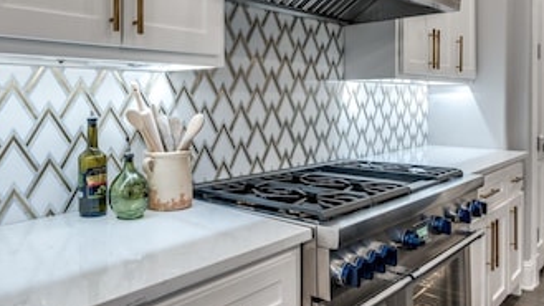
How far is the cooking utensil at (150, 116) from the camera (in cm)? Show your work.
Edges: (136, 83), (162, 152)
Physical size ≈ 22.7 cm
Size in the image = √((162 - 136)² + (152 - 83)²) = 74 px
Focal length ≈ 490 px
Distance from the camera = focal length · physical size / size in the image = 490 · 22.7 / 74 = 150.3 cm
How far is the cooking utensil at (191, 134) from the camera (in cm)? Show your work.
Edges: (202, 113), (179, 151)
Physical size ≈ 14.3 cm
Size in the image = √((202 - 179)² + (151 - 113)²) = 44 px
Distance from the camera = focal length · physical size / size in the image = 490 · 14.3 / 44 = 159.2 cm
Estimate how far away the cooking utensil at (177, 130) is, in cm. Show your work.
Edges: (171, 116), (178, 149)
Physical size ≈ 10.9 cm
Size in the image = √((178 - 171)² + (149 - 116)²) = 34 px
Distance from the camera = focal length · physical size / size in the image = 490 · 10.9 / 34 = 157.1 cm
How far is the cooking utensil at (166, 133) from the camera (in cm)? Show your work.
Edges: (160, 109), (172, 151)
Physical size ≈ 14.0 cm
Size in the image = √((172 - 160)² + (151 - 109)²) = 44 px
Distance from the camera = focal length · physical size / size in the image = 490 · 14.0 / 44 = 155.9 cm
